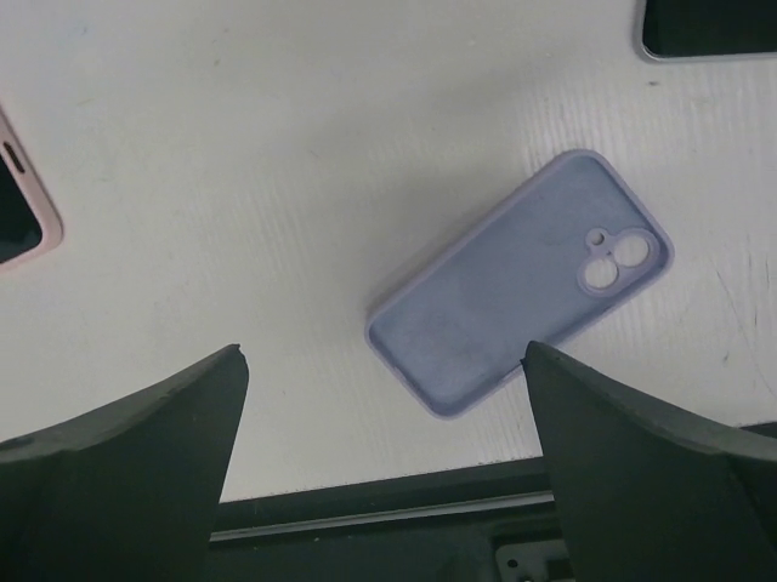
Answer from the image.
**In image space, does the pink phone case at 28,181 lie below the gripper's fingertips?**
no

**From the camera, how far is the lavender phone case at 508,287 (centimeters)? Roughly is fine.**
25 cm

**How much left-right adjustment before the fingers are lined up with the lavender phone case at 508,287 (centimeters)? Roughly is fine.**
6 cm right

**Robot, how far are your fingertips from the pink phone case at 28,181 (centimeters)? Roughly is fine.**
26 cm

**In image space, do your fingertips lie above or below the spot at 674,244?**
below

